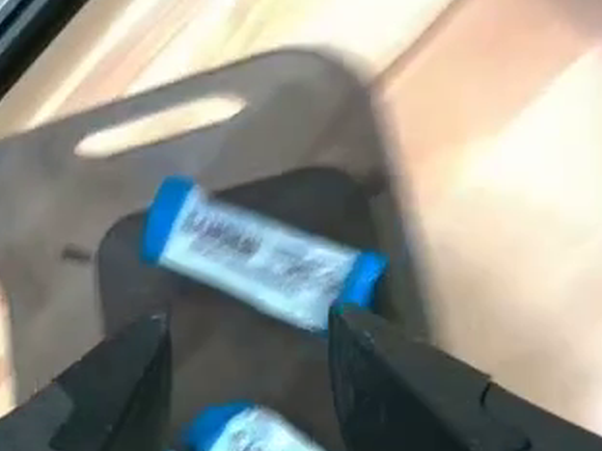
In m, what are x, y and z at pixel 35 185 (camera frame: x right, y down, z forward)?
(-0.091, -0.014, 0.204)

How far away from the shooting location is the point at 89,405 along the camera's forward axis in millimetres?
66

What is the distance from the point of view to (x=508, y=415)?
7.1cm

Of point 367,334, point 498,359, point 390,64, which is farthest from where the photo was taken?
point 390,64

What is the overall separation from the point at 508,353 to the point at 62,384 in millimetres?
186

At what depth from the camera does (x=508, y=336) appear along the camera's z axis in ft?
0.75

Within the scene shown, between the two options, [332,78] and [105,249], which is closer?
[332,78]

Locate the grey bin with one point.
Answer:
[153,128]

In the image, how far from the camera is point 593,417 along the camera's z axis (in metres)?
0.22

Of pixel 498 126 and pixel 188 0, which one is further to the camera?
pixel 188 0

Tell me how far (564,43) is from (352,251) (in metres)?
0.11

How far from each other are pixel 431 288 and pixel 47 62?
203 millimetres

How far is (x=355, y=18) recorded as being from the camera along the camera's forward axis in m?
0.26

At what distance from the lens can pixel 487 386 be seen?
0.258ft

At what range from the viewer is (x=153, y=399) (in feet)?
0.26

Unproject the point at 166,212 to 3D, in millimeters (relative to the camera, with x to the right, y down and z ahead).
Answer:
(-53, -5, 240)

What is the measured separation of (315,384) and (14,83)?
0.659ft

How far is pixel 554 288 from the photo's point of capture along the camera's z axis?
0.750 feet
